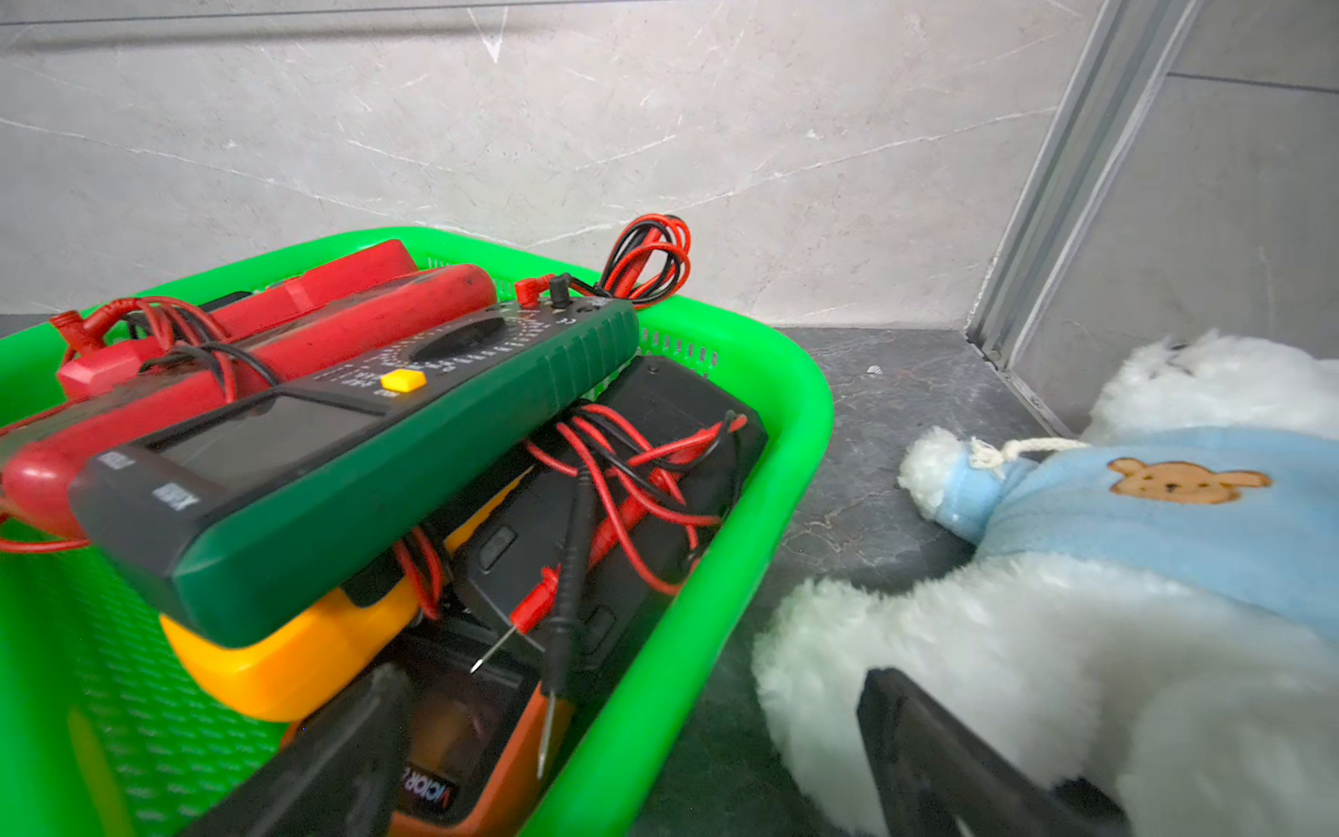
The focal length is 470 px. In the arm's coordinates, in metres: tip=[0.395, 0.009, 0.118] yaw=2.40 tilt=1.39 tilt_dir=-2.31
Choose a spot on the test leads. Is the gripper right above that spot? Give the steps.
Test leads: pixel (639, 464)
Going straight down, the gripper lands at: (648, 719)
Error right in the picture ≈ -0.004 m
Error up in the picture ≈ 0.075 m
Picture right, in the arm's axes = (cos(yaw), sin(yaw)) = (cos(2.40), sin(2.40)) = (-0.737, 0.675)
Picture up, in the arm's axes = (-sin(yaw), cos(yaw)) = (-0.675, -0.737)
Move = error right × picture right + error up × picture up = -0.004 × (-0.737, 0.675) + 0.075 × (-0.675, -0.737) = (-0.048, -0.058) m
New position = tip + move = (0.395, 0.009) + (-0.048, -0.058) = (0.347, -0.049) m
Distance to move = √((-0.048)² + (-0.058)²) = 0.075 m
Lined up (within 0.02 m)? 0.075 ≥ 0.02, so no
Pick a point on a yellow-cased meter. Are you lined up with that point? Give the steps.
Yellow-cased meter: pixel (289, 665)
Going straight down, the gripper lands at: (648, 719)
Error right in the picture ≈ -0.094 m
Error up in the picture ≈ 0.015 m
Picture right, in the arm's axes = (cos(yaw), sin(yaw)) = (cos(2.40), sin(2.40)) = (-0.737, 0.675)
Picture up, in the arm's axes = (-sin(yaw), cos(yaw)) = (-0.675, -0.737)
Move = error right × picture right + error up × picture up = -0.094 × (-0.737, 0.675) + 0.015 × (-0.675, -0.737) = (0.059, -0.075) m
New position = tip + move = (0.395, 0.009) + (0.059, -0.075) = (0.454, -0.066) m
Distance to move = √(0.059² + (-0.075)²) = 0.095 m
Lined up (within 0.02 m)? 0.095 ≥ 0.02, so no
